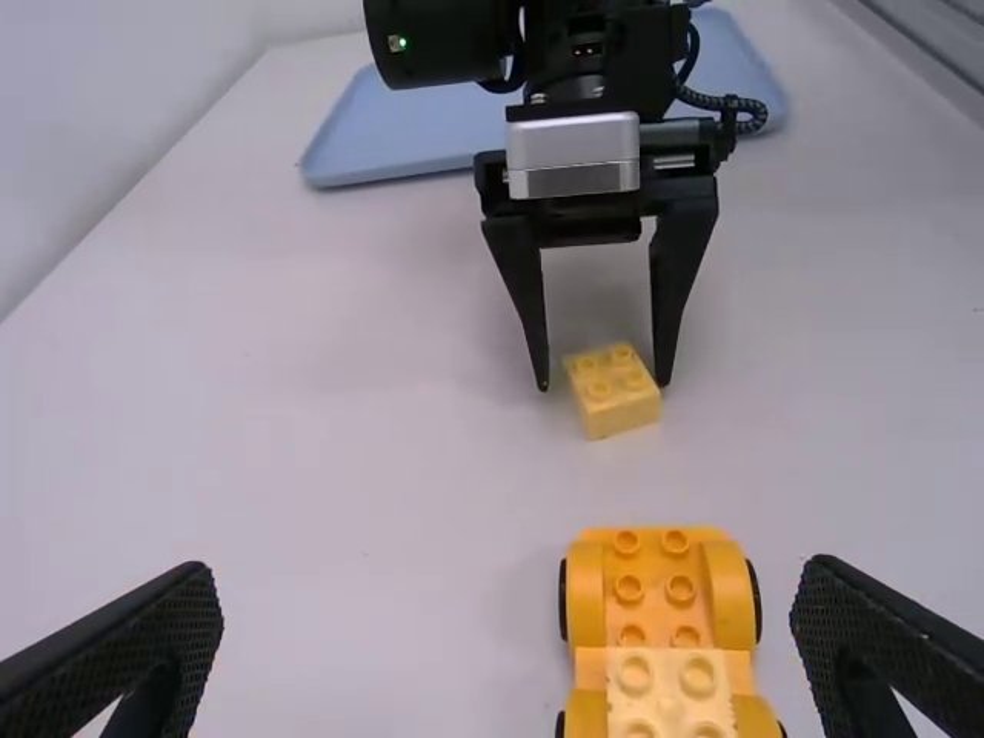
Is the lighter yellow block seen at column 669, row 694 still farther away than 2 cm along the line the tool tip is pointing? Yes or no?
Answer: Yes.
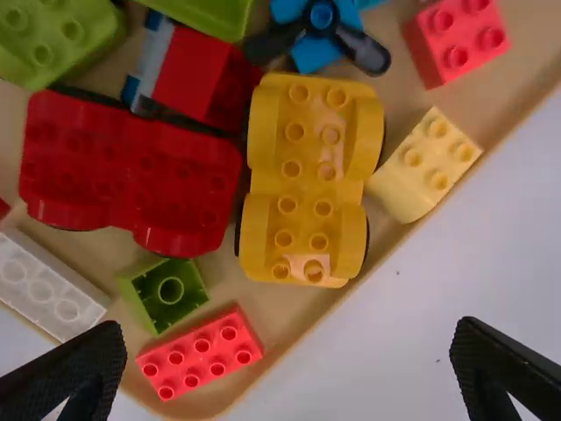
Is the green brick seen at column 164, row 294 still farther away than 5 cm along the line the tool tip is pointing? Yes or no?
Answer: Yes.
